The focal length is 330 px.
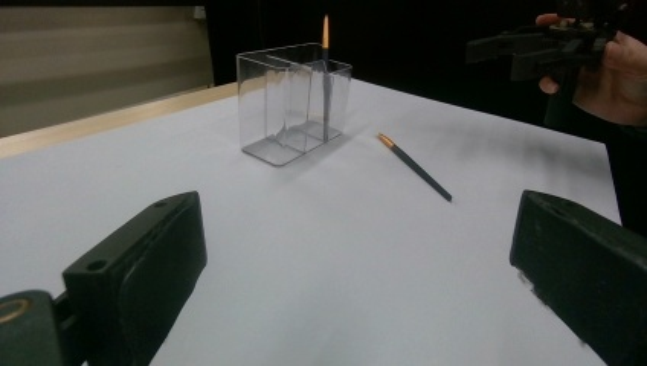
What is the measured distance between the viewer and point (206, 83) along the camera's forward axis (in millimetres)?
1814

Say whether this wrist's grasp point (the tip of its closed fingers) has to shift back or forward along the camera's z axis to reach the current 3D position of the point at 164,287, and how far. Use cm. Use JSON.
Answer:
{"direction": "back", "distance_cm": 4.0}

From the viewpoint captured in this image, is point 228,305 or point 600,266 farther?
point 228,305

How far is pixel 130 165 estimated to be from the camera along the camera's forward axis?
1.037 ft

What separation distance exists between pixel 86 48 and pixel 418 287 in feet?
5.110

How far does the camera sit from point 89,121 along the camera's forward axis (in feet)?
1.403

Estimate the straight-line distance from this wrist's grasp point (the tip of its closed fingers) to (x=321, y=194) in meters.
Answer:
0.193

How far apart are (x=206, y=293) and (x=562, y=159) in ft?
1.464

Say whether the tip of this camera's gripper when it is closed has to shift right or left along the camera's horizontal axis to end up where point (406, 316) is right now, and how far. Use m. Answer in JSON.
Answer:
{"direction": "right", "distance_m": 0.042}

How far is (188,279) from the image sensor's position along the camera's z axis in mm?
83

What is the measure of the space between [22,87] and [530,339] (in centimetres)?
158.1

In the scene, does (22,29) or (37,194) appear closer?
(37,194)

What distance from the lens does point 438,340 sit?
7.55 inches

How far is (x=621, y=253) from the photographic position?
0.205 ft

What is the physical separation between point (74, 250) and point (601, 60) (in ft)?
1.543

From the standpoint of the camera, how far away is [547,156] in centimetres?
42.3

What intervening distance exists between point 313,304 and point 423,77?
0.975 meters

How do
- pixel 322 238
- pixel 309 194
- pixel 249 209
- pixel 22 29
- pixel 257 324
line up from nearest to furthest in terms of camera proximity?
1. pixel 257 324
2. pixel 322 238
3. pixel 249 209
4. pixel 309 194
5. pixel 22 29

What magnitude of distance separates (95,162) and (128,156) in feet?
0.095

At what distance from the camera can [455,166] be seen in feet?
1.239

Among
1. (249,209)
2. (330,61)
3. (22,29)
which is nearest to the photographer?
(249,209)

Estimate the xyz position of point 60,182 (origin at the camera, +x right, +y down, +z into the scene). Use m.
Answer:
(-0.228, -0.001, 0.284)

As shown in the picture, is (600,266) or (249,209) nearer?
(600,266)

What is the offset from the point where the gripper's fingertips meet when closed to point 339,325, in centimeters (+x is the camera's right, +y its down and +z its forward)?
(0.0, 7.6, 8.1)

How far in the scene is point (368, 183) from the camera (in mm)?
330

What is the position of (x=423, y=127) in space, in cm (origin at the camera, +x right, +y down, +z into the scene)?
(14.1, -8.0, 47.0)

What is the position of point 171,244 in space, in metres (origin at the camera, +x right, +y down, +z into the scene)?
(-0.036, 0.014, 0.077)
